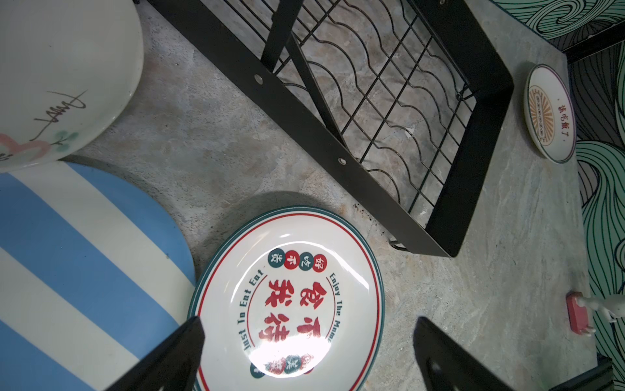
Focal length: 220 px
Give me the depth of the dish rack at (474, 152). Tell me briefly.
=> I'd estimate 0.295 m.
Give me the depth of the surface at (328, 290). Tell me briefly.
=> I'd estimate 0.243 m.
Give me the depth of the surface at (159, 90). Tell me briefly.
=> I'd estimate 0.201 m.
Give me the depth of the surface at (447, 245). Tell me briefly.
=> I'd estimate 0.241 m.
Give me the depth of the surface at (506, 252). Tell me briefly.
=> I'd estimate 0.387 m.
Give me the depth of the surface at (539, 116). Tell me briefly.
=> I'd estimate 0.468 m.
For the surface at (162, 144) and the surface at (387, 39), which is farther from the camera? Tell me briefly.
=> The surface at (387, 39) lies farther out.
what is distance between the dish rack at (474, 152) and the surface at (328, 290)
Tell me briefly.
=> ~0.259 m
